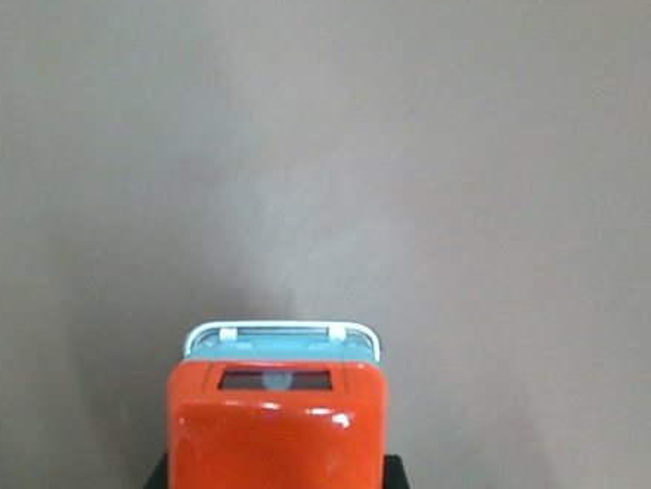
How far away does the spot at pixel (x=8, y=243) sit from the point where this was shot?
about 19.6cm

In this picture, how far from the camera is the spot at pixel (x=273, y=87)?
about 21.5cm

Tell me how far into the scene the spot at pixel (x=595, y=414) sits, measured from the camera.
about 22.8cm

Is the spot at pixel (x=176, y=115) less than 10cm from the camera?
no

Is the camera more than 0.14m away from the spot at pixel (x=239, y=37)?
yes

